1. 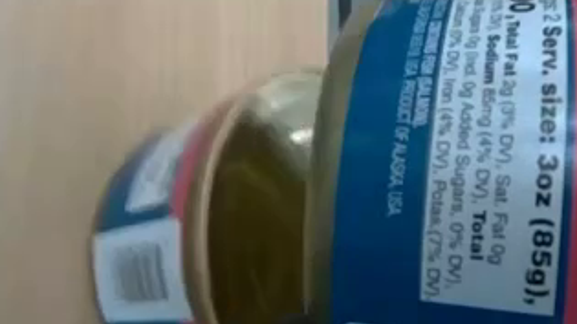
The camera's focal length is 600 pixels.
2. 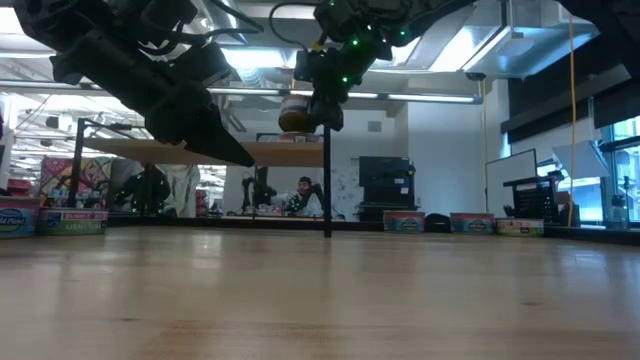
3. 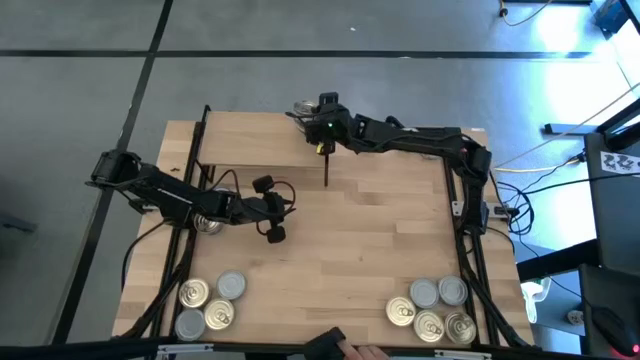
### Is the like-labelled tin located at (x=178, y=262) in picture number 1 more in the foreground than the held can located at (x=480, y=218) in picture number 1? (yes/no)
no

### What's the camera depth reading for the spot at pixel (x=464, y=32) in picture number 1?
7.8 cm

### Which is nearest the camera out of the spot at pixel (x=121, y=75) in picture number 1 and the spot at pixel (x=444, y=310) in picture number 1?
the spot at pixel (x=444, y=310) in picture number 1

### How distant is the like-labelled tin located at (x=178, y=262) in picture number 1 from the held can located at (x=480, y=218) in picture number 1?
7.6 cm

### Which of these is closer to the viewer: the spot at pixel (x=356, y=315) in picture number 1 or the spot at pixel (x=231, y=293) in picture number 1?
the spot at pixel (x=356, y=315) in picture number 1

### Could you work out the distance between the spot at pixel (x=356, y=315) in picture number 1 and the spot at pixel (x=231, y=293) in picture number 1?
5.2 cm

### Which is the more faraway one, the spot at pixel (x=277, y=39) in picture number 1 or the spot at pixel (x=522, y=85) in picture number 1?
the spot at pixel (x=277, y=39) in picture number 1

